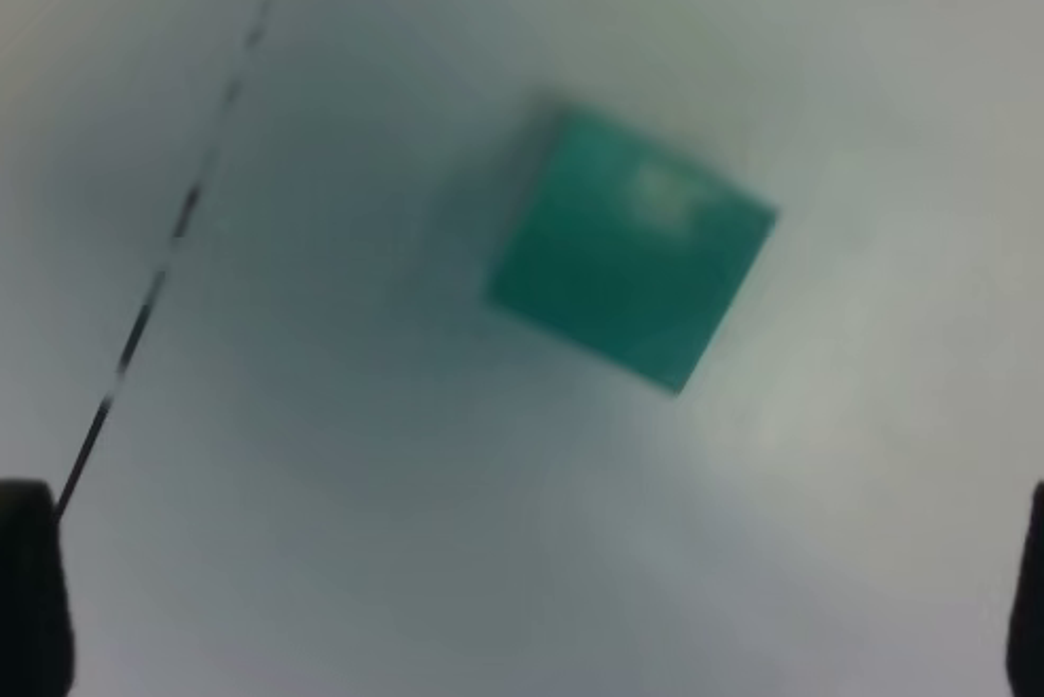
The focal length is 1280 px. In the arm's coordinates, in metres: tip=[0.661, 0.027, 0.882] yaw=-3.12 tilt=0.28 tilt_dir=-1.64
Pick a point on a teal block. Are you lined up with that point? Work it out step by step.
Teal block: at (634, 246)
Where the gripper would land: (515, 287)
Error right in the image ≈ 0.022 m
Error up in the image ≈ 0.009 m
Image right, in the arm's axes = (cos(yaw), sin(yaw)) = (cos(-3.12), sin(-3.12)) = (-1.000, -0.022)
Image up, in the arm's axes = (-sin(yaw), cos(yaw)) = (0.022, -1.000)
Move = error right × image right + error up × image up = 0.022 × (-1.000, -0.022) + 0.009 × (0.022, -1.000) = (-0.022, -0.009) m
Target = tip + move = (0.661, 0.027) + (-0.022, -0.009) = (0.639, 0.018) m
Length of the move = √((-0.022)² + (-0.009)²) = 0.024 m
Lined up (within 0.02 m)? 0.024 ≥ 0.02, so no
